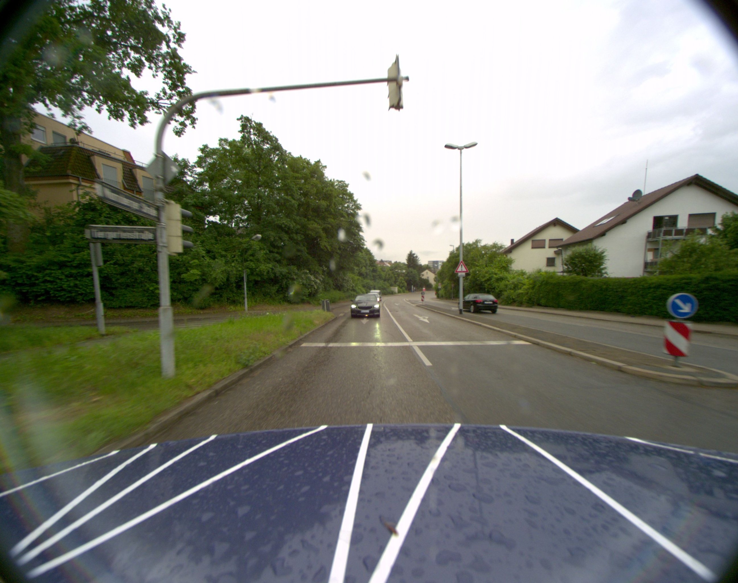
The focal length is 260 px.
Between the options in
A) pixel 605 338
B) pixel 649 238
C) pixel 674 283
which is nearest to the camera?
pixel 605 338

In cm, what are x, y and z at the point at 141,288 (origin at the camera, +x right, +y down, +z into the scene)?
(-1370, -34, 1551)

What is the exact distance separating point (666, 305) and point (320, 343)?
54.9ft

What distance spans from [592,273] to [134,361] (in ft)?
98.6

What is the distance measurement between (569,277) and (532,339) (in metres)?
15.8

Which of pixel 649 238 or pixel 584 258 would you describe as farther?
pixel 649 238

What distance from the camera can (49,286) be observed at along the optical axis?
12.8 m

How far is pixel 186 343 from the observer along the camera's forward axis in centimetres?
578

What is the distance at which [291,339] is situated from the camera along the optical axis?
822 centimetres

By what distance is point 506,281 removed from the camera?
3004 centimetres

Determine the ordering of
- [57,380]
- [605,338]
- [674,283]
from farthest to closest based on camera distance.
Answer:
[674,283]
[605,338]
[57,380]

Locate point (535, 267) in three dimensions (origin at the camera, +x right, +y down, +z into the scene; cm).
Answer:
(2685, -441, 4217)

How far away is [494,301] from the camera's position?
1711 centimetres

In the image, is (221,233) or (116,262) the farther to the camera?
(221,233)

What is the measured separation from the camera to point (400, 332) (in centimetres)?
1079

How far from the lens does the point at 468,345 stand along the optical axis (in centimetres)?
805

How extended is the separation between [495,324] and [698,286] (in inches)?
353

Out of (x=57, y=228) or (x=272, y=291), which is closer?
(x=57, y=228)

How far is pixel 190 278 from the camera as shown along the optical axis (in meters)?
16.2

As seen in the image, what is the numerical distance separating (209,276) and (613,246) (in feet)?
121

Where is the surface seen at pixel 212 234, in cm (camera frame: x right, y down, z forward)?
(-1333, -501, 2192)

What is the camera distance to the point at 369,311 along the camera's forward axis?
15876 mm

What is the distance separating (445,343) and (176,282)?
17.3m
